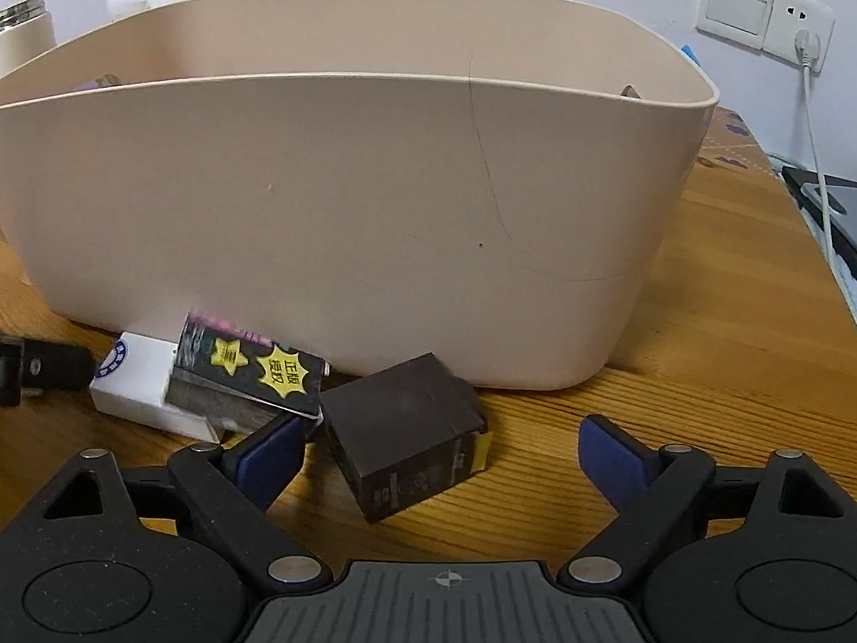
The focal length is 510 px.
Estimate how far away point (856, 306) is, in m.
0.35
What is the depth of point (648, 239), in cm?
13.5
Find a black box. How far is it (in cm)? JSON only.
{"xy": [408, 429], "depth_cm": 13.9}
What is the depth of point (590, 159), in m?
0.11
